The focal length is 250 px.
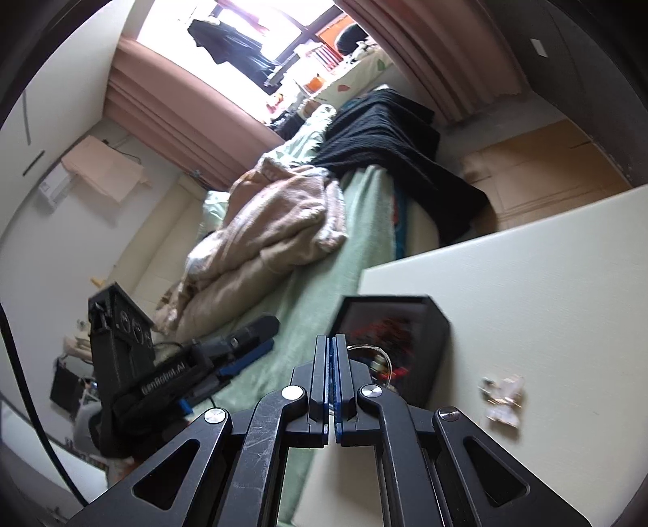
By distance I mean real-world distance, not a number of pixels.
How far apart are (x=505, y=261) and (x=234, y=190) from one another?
2.367 ft

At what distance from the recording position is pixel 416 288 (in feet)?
0.866

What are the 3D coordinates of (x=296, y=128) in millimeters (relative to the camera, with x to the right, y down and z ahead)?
(-212, -1027, 1480)

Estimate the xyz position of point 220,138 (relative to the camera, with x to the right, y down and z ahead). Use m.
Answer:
(-0.811, -1.062, 1.549)

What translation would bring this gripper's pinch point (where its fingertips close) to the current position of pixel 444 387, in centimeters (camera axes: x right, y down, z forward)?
(9.8, 5.6, 5.3)

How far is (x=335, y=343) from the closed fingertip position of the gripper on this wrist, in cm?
1.5

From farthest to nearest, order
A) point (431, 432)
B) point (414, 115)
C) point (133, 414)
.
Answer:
point (414, 115) → point (133, 414) → point (431, 432)

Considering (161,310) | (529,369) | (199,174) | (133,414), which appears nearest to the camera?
(133,414)

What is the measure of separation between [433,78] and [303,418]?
143.9 centimetres

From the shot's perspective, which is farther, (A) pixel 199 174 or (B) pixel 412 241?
(A) pixel 199 174

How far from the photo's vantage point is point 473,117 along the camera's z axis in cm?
101.3

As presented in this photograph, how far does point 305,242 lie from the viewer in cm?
45.3

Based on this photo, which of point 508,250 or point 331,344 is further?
point 508,250

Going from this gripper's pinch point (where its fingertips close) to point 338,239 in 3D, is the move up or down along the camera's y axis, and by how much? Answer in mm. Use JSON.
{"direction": "up", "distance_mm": 105}

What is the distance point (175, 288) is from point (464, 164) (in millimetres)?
1727

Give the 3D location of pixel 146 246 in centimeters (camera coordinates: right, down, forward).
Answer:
(-152.5, -27.5, 169.1)

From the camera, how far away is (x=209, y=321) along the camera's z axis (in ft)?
2.104

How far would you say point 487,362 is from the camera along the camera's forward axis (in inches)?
6.50

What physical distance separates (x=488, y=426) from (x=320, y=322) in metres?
0.263

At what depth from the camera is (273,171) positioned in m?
0.612

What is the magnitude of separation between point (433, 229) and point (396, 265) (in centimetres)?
45.4

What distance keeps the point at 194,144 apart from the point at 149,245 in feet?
3.030

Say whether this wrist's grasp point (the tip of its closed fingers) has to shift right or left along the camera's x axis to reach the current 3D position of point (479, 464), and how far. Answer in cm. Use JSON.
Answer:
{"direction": "right", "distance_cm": 4.3}

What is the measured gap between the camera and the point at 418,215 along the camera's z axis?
0.621 meters

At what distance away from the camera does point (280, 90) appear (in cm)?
185.1

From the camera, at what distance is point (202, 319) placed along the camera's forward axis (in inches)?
25.94
